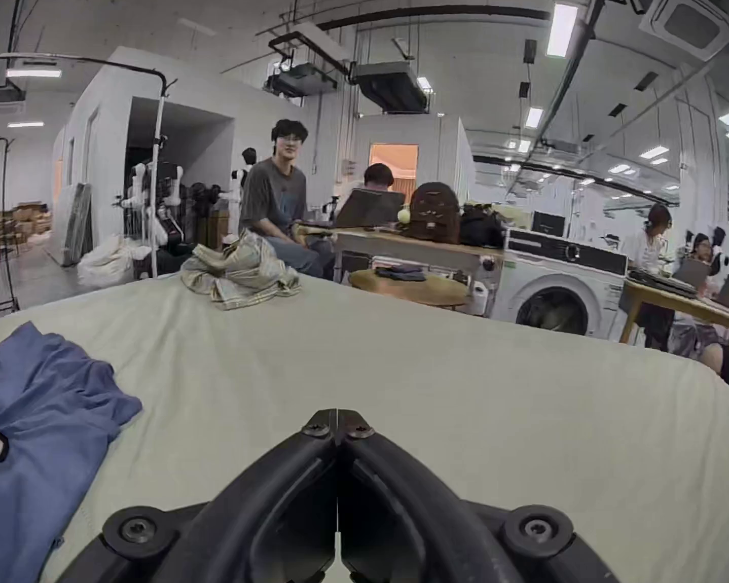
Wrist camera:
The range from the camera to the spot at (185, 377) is 0.36m.
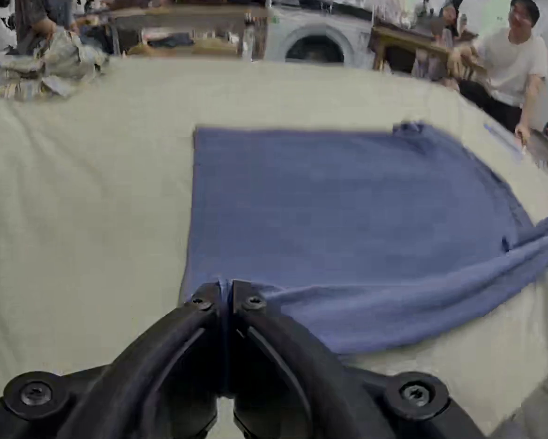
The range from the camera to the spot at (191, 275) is 0.26m.
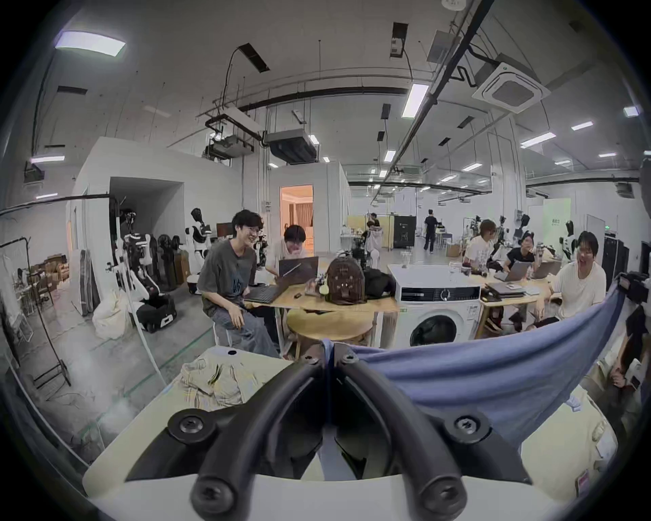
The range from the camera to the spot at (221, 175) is 4.66m.
